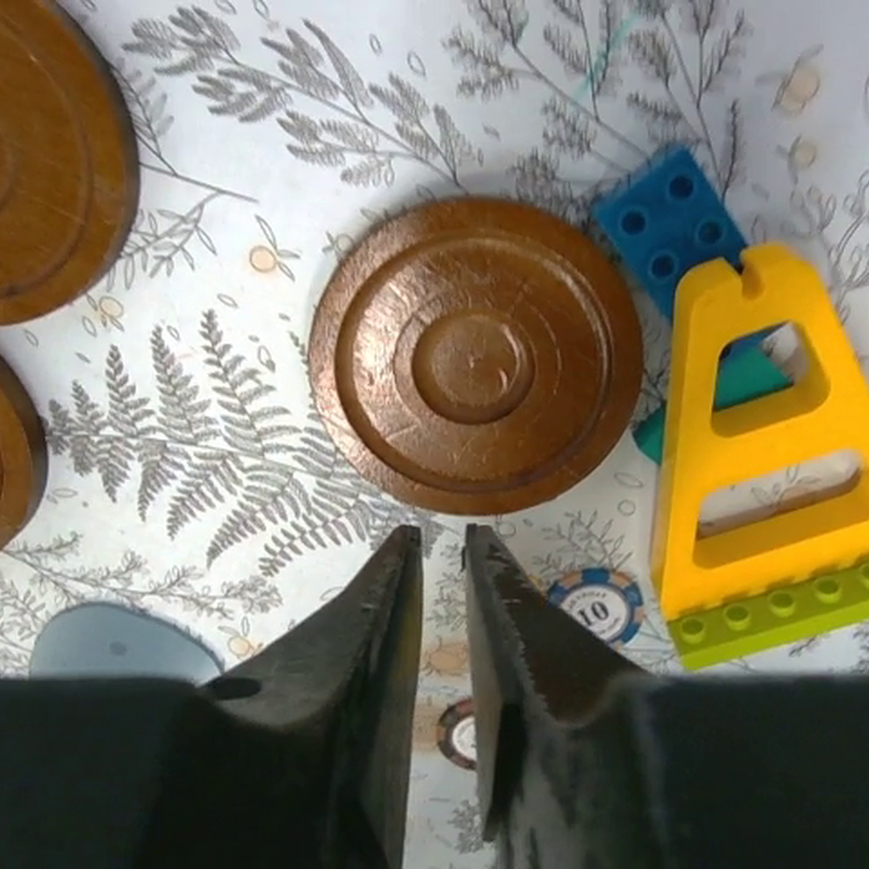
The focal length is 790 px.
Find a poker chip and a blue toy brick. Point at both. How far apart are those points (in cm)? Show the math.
Poker chip: pixel (596, 592), depth ≈ 30.2 cm
Blue toy brick: pixel (667, 221), depth ≈ 22.8 cm
Gap across the image ≈ 12.2 cm
Depth gap = 30.2 − 22.8 = 7.4 cm
Straight-line distance = √(gap across the image² + depth gap²) = √(12.2² + 7.4²) = 14.3 cm
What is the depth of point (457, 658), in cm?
32.1
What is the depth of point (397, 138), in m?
0.24
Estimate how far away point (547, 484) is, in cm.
27.4
